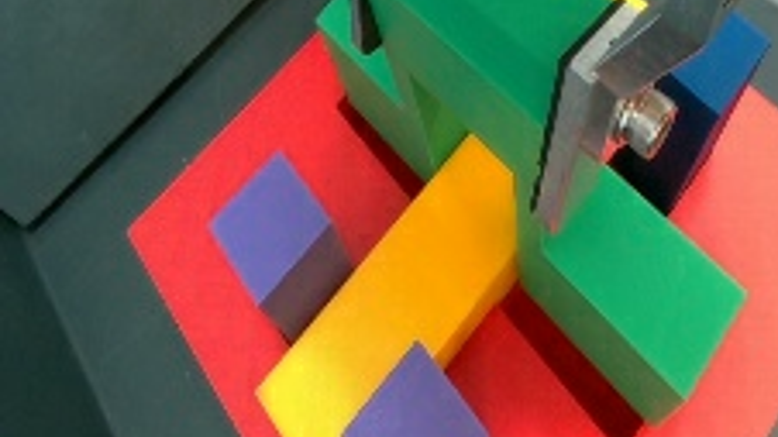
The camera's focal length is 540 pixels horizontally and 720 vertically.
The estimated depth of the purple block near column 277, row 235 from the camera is 173 mm.
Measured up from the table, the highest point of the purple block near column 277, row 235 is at 107 mm.
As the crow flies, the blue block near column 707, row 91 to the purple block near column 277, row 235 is 143 mm.
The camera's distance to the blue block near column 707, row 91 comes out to 173 mm.
